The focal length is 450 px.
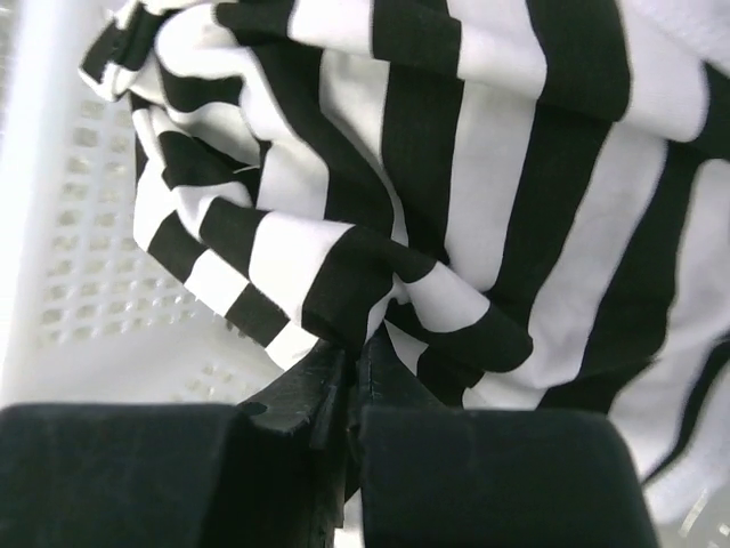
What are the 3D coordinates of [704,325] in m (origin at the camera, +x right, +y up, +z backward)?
(0.108, -0.018, -0.144)

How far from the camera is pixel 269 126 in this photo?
0.395 feet

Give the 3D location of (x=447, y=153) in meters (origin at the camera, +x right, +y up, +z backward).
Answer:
(0.020, 0.032, -0.122)

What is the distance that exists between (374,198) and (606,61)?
0.065 m

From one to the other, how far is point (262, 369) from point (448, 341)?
0.154 meters

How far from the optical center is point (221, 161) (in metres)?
0.134

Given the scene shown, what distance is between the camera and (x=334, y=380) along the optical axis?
9.2 cm

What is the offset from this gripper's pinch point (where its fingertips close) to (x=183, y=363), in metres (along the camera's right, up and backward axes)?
(-0.096, -0.030, -0.087)

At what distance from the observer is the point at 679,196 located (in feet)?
0.411

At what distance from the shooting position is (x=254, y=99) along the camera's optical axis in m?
0.119

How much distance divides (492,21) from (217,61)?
2.75 inches

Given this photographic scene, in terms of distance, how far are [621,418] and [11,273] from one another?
22.2 centimetres

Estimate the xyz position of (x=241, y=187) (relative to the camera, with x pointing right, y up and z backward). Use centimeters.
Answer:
(-3.8, 2.4, -12.9)

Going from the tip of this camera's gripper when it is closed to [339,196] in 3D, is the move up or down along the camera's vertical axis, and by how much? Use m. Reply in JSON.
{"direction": "up", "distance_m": 0.039}

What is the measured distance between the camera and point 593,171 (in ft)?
0.400

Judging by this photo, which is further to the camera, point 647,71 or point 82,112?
point 82,112

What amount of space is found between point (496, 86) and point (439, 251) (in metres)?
0.050

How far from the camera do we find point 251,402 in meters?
0.079

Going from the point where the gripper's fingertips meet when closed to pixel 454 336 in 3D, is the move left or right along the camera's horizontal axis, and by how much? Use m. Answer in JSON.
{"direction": "right", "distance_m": 0.028}

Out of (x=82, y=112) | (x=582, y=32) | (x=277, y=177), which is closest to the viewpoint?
(x=582, y=32)

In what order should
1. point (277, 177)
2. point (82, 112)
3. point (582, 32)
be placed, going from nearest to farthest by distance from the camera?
point (582, 32) → point (277, 177) → point (82, 112)

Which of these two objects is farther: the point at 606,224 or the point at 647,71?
the point at 606,224

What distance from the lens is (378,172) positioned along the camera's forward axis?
0.421 ft

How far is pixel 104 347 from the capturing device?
19.6 cm

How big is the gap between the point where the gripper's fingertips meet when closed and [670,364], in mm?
106
